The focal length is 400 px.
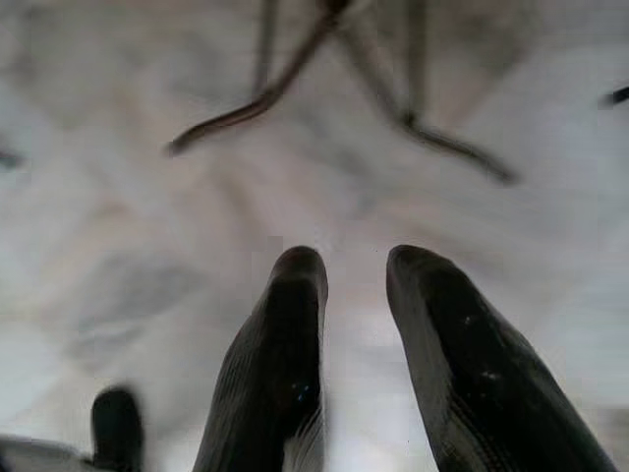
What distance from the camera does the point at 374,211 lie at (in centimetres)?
78.0

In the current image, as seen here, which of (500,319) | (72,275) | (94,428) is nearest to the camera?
(500,319)

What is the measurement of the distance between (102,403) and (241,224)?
374 mm

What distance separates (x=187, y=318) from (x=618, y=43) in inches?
40.91

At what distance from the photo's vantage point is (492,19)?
844 mm

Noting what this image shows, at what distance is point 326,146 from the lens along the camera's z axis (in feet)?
2.635

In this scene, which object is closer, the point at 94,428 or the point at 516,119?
the point at 94,428

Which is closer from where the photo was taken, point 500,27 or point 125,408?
point 125,408

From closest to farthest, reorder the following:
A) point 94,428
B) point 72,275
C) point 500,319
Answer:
point 500,319, point 94,428, point 72,275

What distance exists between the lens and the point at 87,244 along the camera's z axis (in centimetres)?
77.4

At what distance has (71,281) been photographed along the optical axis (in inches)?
29.93

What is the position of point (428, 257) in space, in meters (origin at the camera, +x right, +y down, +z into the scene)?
(0.025, 0.005, 0.084)

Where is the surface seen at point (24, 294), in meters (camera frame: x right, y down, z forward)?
(-0.554, 0.120, 0.759)

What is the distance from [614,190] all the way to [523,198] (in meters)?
0.189

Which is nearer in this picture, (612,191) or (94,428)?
(94,428)

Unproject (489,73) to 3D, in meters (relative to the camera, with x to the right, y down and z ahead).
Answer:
(0.370, -0.331, 0.820)

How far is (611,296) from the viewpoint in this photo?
767 millimetres

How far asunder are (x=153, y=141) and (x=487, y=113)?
2.244 feet

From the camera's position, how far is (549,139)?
2.622 ft

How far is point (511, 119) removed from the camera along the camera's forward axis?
80.4cm

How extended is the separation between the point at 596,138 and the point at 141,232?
3.066ft

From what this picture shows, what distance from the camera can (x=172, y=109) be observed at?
0.813 m

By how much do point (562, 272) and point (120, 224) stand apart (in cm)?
87.8
